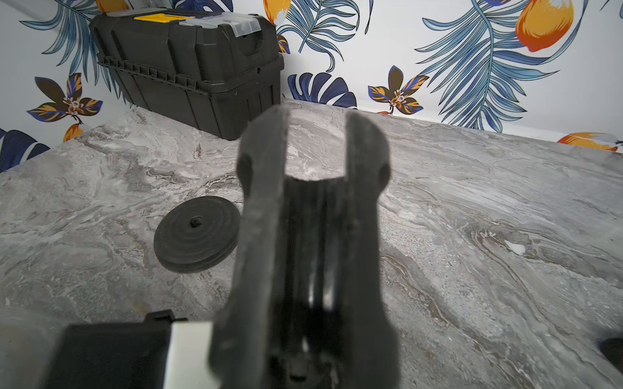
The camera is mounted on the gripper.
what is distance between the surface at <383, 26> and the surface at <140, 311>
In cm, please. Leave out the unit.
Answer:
61.7
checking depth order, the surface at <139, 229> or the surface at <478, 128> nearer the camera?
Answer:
surface at <139, 229>
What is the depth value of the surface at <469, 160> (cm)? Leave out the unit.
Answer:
43.1
